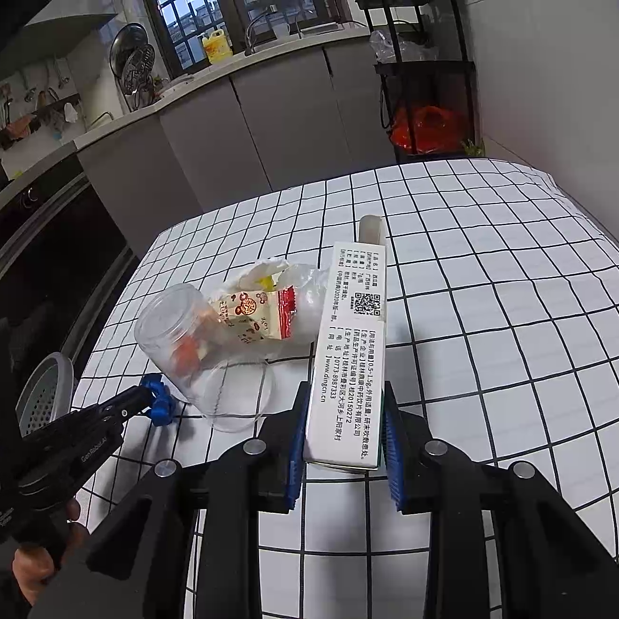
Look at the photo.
Input: Quick check: width of the cardboard box at (350,352), in cm?
Output: About 2.5 cm, judging by the image.
Input: Say the depth of the cardboard box at (350,352). In cm, please.
Output: Depth: 10.7 cm.
